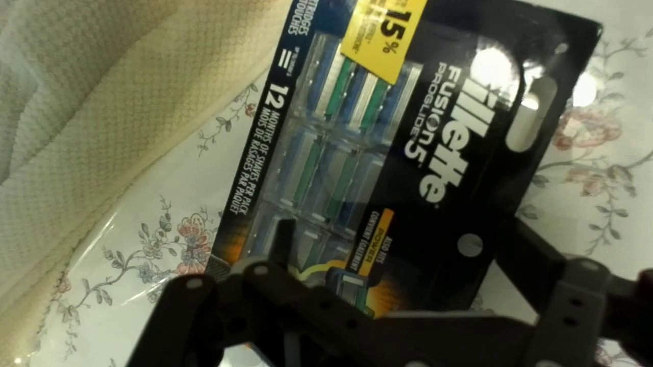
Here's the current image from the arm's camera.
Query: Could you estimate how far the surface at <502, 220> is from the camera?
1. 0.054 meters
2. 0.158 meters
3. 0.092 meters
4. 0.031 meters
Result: 2
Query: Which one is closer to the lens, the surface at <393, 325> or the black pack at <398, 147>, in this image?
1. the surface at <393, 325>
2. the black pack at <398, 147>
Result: 1
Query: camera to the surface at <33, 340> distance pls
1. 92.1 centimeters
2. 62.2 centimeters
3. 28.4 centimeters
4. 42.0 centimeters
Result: 3
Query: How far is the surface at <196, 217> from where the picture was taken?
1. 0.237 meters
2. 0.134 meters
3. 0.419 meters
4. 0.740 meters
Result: 1
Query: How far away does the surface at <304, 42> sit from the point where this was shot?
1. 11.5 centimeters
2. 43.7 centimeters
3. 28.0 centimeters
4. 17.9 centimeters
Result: 4
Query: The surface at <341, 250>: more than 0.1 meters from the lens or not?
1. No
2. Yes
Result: 2
